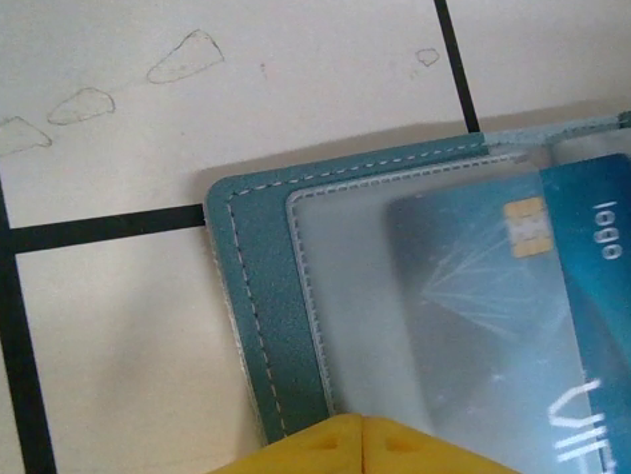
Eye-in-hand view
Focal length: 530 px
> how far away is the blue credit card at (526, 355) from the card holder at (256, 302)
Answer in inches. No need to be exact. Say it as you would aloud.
two inches
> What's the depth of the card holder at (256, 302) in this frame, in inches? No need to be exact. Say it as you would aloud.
four inches
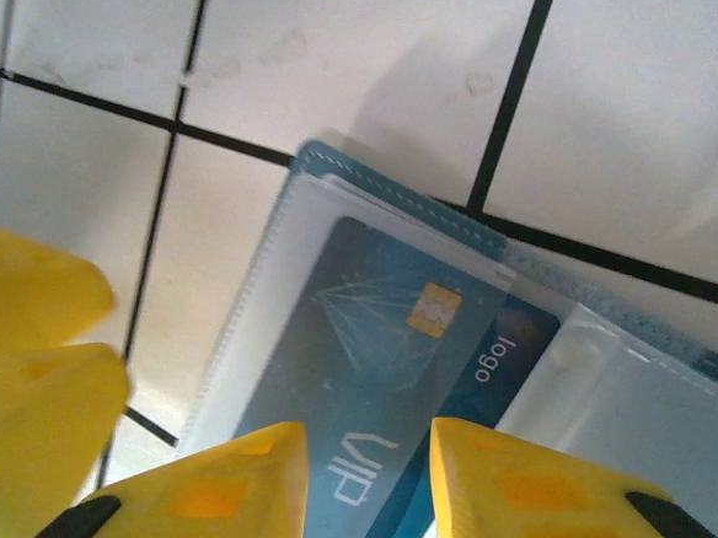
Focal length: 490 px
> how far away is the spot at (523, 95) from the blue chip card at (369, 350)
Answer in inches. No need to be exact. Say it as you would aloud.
three inches
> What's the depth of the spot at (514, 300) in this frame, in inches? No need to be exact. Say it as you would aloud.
four inches
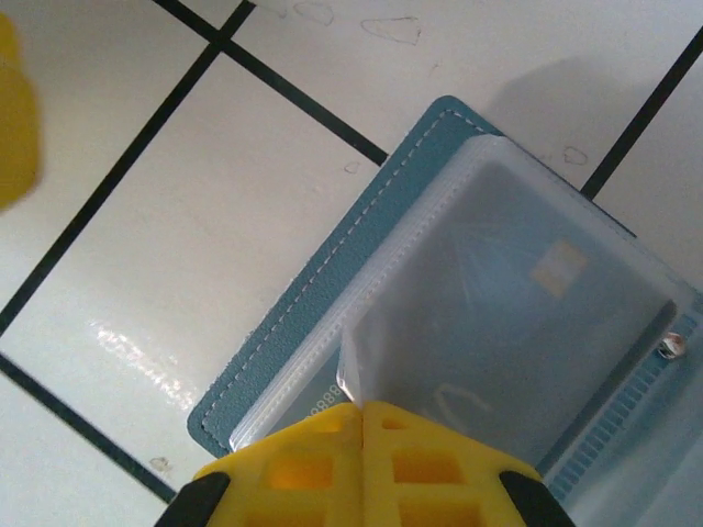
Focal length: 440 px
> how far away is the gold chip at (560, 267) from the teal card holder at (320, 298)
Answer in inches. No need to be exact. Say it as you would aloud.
two inches
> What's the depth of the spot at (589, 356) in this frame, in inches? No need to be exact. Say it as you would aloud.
four inches
